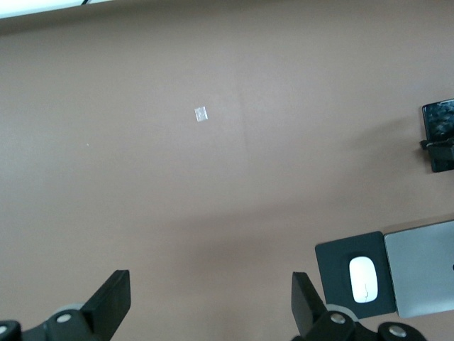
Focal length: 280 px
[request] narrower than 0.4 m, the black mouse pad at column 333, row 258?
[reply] Yes
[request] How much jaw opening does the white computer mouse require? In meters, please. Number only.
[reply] 0.059
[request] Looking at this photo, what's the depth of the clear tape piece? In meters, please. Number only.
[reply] 0.632
